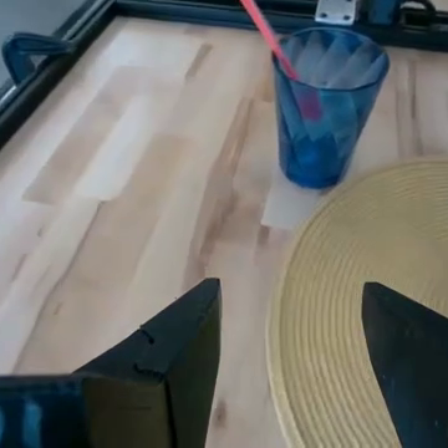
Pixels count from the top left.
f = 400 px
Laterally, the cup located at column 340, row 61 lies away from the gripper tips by 5.5 cm right.
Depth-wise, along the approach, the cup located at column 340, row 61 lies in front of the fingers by 26.4 cm.
